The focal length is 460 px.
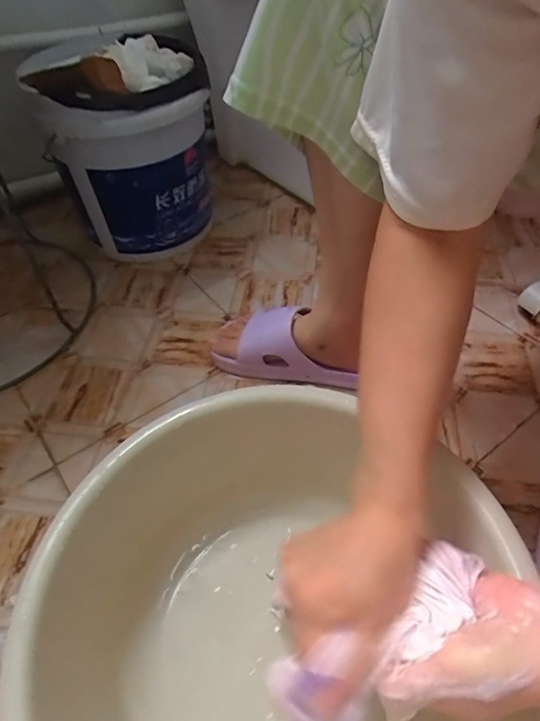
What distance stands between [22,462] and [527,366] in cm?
64.9

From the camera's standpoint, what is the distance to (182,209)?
72.7 centimetres

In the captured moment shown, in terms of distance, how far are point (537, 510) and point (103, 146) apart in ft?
2.242

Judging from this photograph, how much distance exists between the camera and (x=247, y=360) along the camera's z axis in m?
0.588

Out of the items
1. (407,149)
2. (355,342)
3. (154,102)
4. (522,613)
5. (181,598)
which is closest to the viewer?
(522,613)

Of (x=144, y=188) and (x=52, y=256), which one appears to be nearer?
(x=144, y=188)

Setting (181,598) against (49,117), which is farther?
(49,117)

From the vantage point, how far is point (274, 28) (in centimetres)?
33.7

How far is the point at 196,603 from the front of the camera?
0.429 metres

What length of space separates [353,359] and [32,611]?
0.393m

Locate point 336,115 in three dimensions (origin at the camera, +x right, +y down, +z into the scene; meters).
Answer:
(0.052, -0.195, 0.361)

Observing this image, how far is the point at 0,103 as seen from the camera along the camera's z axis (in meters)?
0.618

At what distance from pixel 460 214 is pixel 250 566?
1.217 feet

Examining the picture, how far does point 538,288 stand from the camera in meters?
0.651

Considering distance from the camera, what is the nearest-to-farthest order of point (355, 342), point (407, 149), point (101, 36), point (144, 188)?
1. point (407, 149)
2. point (355, 342)
3. point (144, 188)
4. point (101, 36)

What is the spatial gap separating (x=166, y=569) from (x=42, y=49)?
0.703 meters

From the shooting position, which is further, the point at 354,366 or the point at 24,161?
the point at 24,161

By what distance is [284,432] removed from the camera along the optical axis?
1.577 feet

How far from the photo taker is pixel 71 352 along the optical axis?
64.6cm

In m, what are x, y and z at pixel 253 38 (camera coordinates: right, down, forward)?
(-0.013, -0.240, 0.340)

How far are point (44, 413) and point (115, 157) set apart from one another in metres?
0.354

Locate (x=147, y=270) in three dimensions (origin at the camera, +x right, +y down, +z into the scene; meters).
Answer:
(-0.204, -0.150, 0.758)

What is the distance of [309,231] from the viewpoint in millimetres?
821
